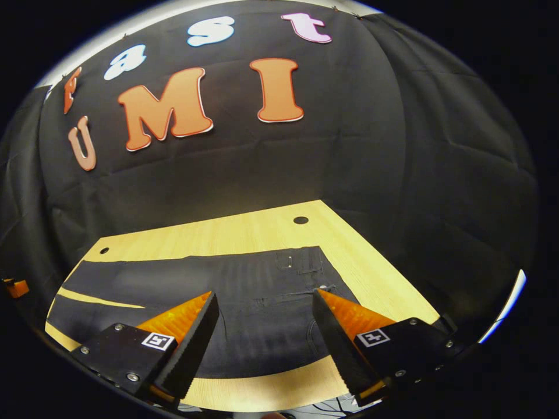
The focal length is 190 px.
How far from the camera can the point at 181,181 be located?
0.624 m

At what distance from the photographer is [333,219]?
0.663 metres

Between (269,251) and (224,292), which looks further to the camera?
(269,251)

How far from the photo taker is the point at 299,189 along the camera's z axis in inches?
29.71

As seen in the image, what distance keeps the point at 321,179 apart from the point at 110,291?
874 mm

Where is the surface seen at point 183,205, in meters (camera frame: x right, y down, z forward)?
(-0.383, -0.022, 0.676)

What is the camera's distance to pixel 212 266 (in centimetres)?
43.8

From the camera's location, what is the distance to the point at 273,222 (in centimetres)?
68.1

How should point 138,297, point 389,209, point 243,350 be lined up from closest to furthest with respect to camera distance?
point 243,350 < point 138,297 < point 389,209

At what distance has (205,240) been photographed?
0.588m

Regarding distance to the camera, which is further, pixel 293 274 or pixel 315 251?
pixel 315 251

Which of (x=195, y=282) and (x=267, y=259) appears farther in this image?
(x=267, y=259)

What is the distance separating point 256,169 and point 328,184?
1.021 feet

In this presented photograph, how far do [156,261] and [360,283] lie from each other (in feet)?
1.859

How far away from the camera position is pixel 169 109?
18.27 inches

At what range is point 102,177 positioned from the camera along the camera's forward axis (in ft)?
1.691

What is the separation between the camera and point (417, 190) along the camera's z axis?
24.89 inches

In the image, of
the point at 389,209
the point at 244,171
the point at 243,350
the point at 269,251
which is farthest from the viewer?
the point at 389,209

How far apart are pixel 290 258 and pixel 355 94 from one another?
0.705m

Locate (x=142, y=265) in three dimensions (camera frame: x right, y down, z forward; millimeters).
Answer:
(-419, 195, 438)

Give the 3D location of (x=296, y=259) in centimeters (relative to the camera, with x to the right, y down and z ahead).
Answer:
(4.4, 14.3, 45.5)

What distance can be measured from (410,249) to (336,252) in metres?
0.566

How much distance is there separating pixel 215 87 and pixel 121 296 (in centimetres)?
76.6
